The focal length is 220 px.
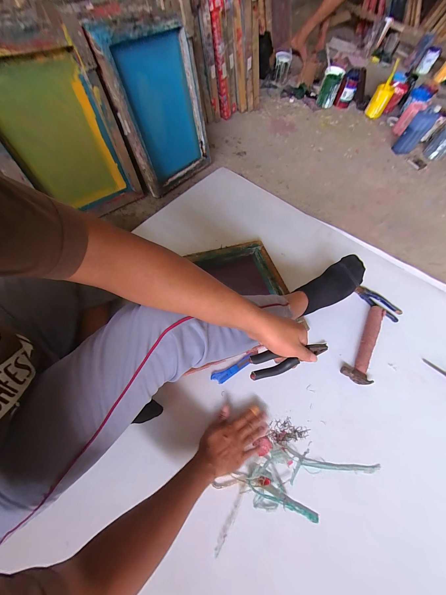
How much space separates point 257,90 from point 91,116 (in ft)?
2.862

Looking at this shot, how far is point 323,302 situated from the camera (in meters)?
0.641

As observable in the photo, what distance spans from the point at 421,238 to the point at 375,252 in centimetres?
27.2

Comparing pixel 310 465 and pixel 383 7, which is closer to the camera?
pixel 310 465

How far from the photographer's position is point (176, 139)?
879 mm

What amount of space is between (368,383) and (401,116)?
1.516 m

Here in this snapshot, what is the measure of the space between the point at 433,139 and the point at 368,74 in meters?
0.761

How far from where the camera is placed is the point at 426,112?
1015 millimetres

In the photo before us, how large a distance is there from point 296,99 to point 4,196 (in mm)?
1669

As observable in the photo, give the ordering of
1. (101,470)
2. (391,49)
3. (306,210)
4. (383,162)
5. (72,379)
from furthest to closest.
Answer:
(391,49), (383,162), (306,210), (101,470), (72,379)

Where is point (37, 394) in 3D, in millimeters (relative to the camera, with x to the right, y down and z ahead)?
(-301, 157, 360)

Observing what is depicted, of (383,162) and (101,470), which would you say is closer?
(101,470)

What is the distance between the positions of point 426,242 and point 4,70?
4.768ft

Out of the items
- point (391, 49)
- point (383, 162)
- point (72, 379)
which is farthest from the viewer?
point (391, 49)

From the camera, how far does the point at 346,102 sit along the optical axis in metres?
1.289

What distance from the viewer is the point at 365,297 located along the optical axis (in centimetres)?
73.8

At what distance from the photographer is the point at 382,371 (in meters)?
0.644

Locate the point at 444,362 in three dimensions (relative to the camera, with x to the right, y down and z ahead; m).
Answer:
(0.663, 0.194, 0.668)

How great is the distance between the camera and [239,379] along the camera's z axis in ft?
1.984

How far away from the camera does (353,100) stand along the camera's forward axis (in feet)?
4.223

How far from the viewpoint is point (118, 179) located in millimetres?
829

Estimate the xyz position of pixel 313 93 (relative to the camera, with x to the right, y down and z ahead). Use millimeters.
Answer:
(518, -1166, 1273)

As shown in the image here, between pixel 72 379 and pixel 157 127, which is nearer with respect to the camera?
pixel 72 379
